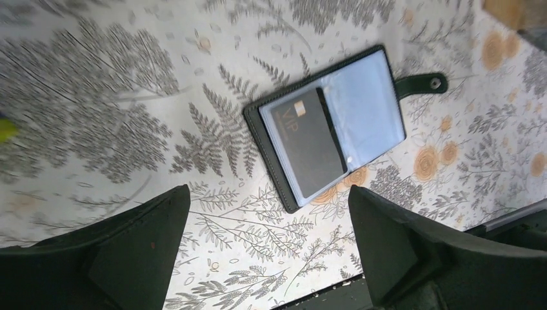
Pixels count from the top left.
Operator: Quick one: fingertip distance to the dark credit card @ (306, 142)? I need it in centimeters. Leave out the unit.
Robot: 10.1
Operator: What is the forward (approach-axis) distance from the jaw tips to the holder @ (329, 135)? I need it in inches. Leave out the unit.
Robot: 3.7
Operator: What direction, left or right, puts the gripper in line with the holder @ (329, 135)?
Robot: right
